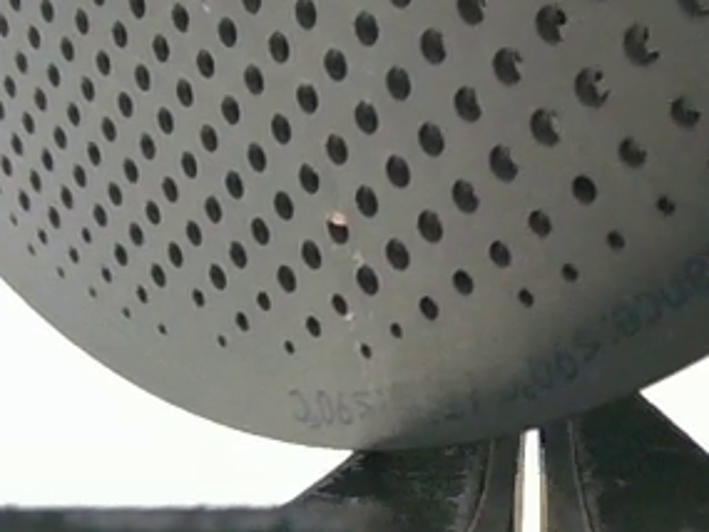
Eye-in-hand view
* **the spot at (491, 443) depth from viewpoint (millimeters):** 91
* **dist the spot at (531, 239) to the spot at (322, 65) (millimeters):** 22
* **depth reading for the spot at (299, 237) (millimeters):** 94
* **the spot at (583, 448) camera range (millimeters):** 88
